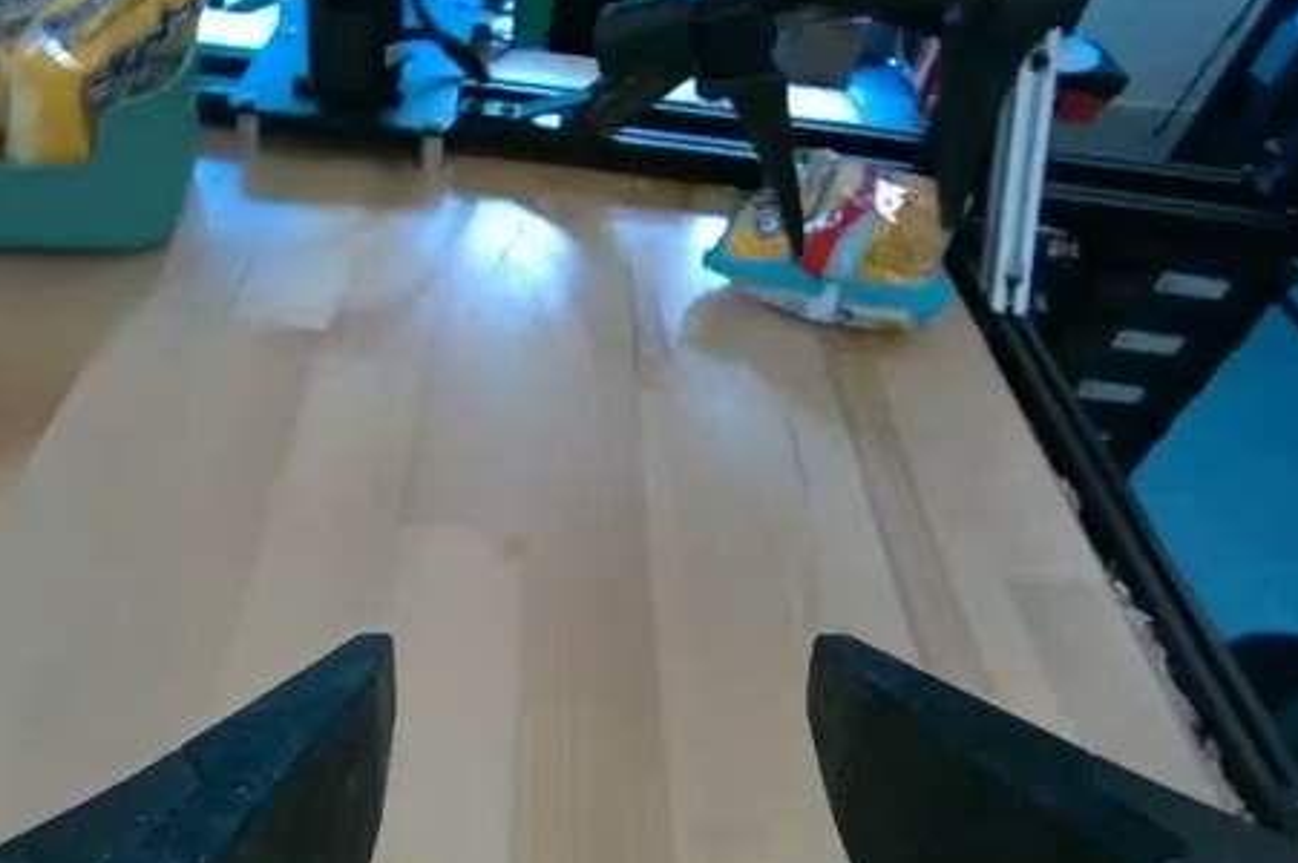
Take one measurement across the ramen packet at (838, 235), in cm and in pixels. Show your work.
Actual size ~ 7.8 cm
Edge pixels: (816, 321), (857, 163)
Size in pixels = sqrt((857 - 816)**2 + (321 - 163)**2) = 163 px
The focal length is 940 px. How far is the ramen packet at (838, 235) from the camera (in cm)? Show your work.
Depth = focal length * actual size / size in pixels = 940 * 7.8 / 163 = 45.0 cm
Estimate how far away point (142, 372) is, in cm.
39.3
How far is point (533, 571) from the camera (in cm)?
34.0
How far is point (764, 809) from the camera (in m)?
0.285
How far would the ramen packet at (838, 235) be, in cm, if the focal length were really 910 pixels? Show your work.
Depth = focal length * actual size / size in pixels = 910 * 7.8 / 163 = 43.5 cm
